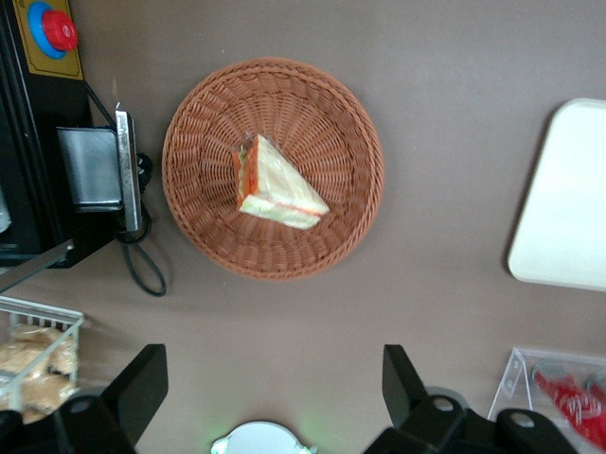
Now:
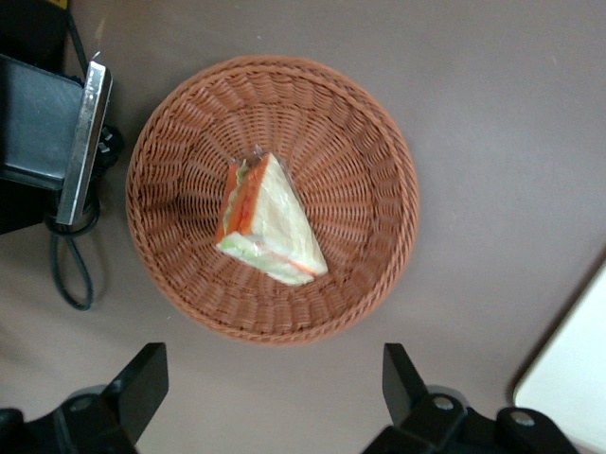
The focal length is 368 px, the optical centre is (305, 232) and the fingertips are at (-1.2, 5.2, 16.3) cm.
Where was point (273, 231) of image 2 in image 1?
[275, 187]
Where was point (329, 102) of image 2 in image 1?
[289, 82]
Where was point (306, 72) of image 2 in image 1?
[264, 67]
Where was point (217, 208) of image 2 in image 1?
[233, 188]
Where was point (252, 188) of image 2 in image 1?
[252, 163]
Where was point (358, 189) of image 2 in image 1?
[332, 140]
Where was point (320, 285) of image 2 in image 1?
[328, 222]
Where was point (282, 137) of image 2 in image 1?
[263, 120]
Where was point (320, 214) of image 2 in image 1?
[310, 168]
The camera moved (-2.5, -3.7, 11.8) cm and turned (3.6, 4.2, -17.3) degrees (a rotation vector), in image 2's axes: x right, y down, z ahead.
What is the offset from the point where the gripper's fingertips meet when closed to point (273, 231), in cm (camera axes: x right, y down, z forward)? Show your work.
In image 1: (275, 187)
Lens distortion: small
Corrected for the turn = (275, 187) rotated by (-3.6, -4.2, 17.3) degrees = (260, 199)
Shift in y = 199 − 231 = -32 px
Pixels from centre = 199 − 232 = -33 px
Depth = (focal length × move down − pixels from centre × move ahead) / shift = (368 × (-3.7) − (-33) × 11.8) / (-32) = (-1361.6 − (-389.4)) / (-32) = -972.2 / (-32) = 30.4 cm
Right of the camera = (x − centre x) × depth / focal length = (273 − 305) × 30.4 / 368 = -2.6 cm
Down from the camera = (y − centre y) × depth / focal length = (231 − 232) × 30.4 / 368 = -0.1 cm
From the fingertips = (right, down, depth) − fingertips = (-2.6, -0.1, 30.4) − (-1.2, 5.2, 16.3) = (-1.4, -5.3, 14.1) cm
Between the fingers? no
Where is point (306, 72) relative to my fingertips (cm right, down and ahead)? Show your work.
In image 1: (264, 67)
Lens distortion: small
Corrected for the turn = (264, 67) rotated by (-3.6, -4.2, 17.3) degrees = (285, 84)
Shift in x = 285 − 306 = -21 px
Pixels from centre = 285 − 305 = -20 px
Depth = (focal length × move right − pixels from centre × move ahead) / shift = (368 × (-2.5) − (-20) × 11.8) / (-21) = (-920 − (-236)) / (-21) = -684 / (-21) = 32.6 cm
Right of the camera = (x − centre x) × depth / focal length = (306 − 305) × 32.6 / 368 = 0.1 cm
Down from the camera = (y − centre y) × depth / focal length = (72 − 232) × 32.6 / 368 = -14.2 cm
From the fingertips = (right, down, depth) − fingertips = (0.1, -14.2, 32.6) − (-1.2, 5.2, 16.3) = (1.3, -19.4, 16.3) cm
Between the fingers? no
